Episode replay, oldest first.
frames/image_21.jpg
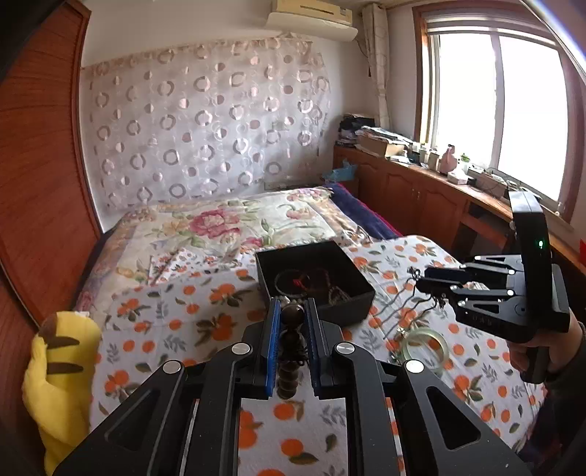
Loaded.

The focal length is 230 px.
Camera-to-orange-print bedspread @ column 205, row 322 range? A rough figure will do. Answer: Looking through the camera, the orange-print bedspread @ column 205, row 322 is about 28 centimetres away.
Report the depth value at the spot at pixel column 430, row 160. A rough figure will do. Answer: As far as I can tell, the spot at pixel column 430, row 160 is 145 centimetres from the camera.
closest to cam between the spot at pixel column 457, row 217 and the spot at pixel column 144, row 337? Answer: Looking at the spot at pixel column 457, row 217 and the spot at pixel column 144, row 337, the camera sits closer to the spot at pixel column 144, row 337.
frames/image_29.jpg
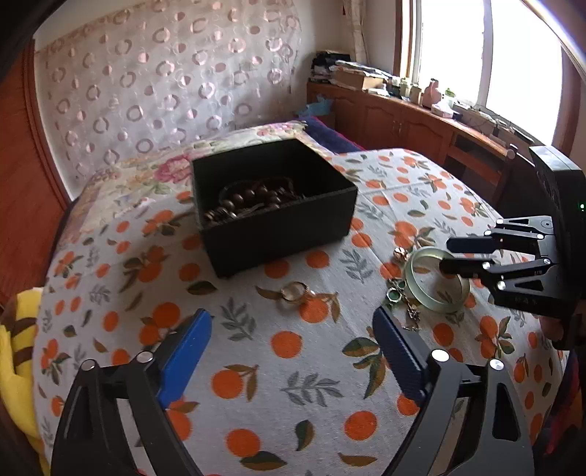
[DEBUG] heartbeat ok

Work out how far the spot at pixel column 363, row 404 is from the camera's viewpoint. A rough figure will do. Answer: The spot at pixel column 363, row 404 is at a depth of 11 centimetres.
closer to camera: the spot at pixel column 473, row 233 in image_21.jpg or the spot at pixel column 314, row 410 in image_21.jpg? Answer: Of the spot at pixel column 473, row 233 in image_21.jpg and the spot at pixel column 314, row 410 in image_21.jpg, the lower depth value goes to the spot at pixel column 314, row 410 in image_21.jpg.
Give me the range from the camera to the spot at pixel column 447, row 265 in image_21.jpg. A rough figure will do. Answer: Measured from the camera, the spot at pixel column 447, row 265 in image_21.jpg is 40 centimetres away.
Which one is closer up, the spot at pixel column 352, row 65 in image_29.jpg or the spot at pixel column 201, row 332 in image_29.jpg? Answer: When the spot at pixel column 352, row 65 in image_29.jpg and the spot at pixel column 201, row 332 in image_29.jpg are compared by distance to the camera, the closer is the spot at pixel column 201, row 332 in image_29.jpg.
